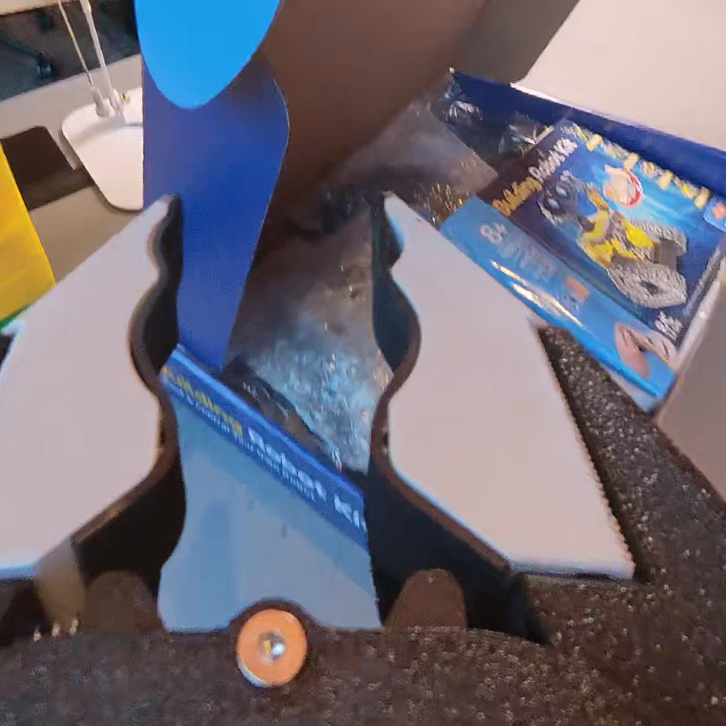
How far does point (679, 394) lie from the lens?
0.36 meters

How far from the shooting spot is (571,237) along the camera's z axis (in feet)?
1.11

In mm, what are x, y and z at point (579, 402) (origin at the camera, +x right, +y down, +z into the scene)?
(29, 4, 88)

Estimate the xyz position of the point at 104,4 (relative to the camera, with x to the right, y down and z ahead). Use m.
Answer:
(-1.016, -1.419, 2.066)

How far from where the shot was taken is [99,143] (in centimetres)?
47.2

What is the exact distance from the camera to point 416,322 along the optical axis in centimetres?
9.9

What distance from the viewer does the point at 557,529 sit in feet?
0.24

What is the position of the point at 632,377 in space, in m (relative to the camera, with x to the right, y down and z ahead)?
(0.121, 0.002, 0.297)

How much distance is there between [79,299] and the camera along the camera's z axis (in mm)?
95

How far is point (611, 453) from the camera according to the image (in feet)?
0.27

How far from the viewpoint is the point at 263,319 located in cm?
30.2

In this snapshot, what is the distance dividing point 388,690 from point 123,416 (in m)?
0.04

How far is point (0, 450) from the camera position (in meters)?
0.07
